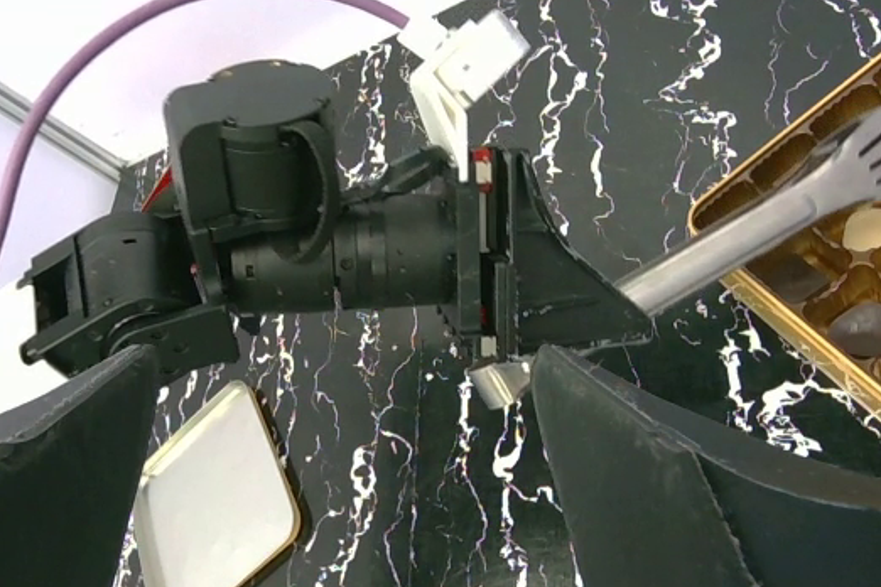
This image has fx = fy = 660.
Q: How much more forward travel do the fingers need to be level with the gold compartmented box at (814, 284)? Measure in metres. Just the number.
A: 0.162
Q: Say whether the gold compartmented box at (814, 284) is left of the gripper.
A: Nope.
